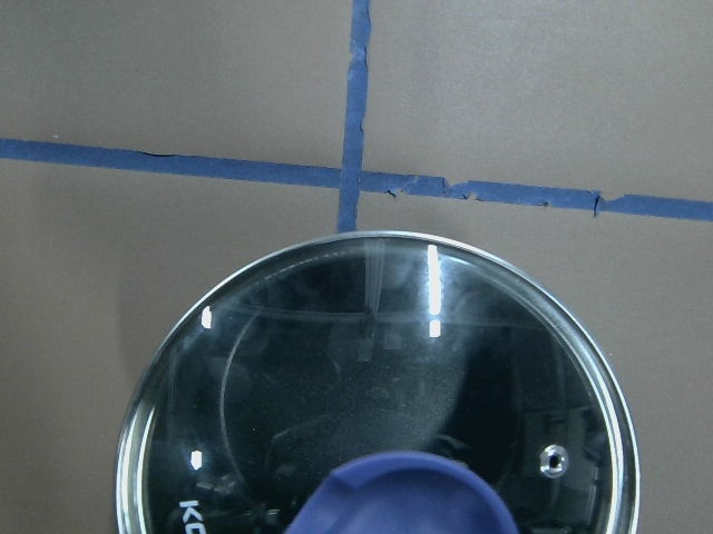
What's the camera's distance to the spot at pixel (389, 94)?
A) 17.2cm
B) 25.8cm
B
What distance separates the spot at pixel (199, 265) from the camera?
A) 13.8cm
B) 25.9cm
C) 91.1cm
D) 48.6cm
B
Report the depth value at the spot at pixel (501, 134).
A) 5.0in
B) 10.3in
B
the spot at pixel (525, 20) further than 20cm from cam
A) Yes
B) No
A
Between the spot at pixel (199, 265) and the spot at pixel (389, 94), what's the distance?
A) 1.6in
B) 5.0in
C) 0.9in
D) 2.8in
B
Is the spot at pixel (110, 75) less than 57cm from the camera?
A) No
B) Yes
B
